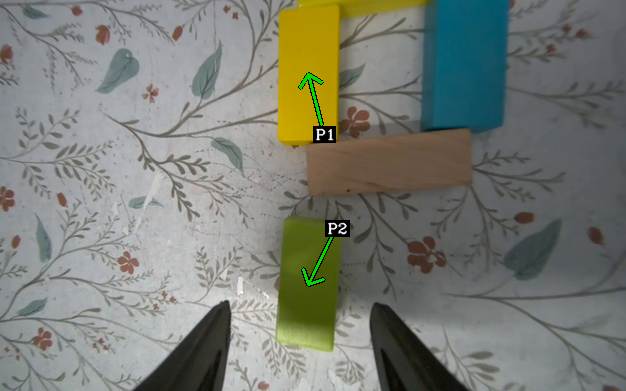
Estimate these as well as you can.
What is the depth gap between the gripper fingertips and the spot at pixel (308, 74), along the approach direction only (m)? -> Estimated 0.057 metres.
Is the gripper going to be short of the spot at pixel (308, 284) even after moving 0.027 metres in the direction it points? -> No
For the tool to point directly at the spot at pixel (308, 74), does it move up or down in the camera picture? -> Up, in the camera frame.
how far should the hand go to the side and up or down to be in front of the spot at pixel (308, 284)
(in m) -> Approximately 0.002 metres right and 0.000 metres up.
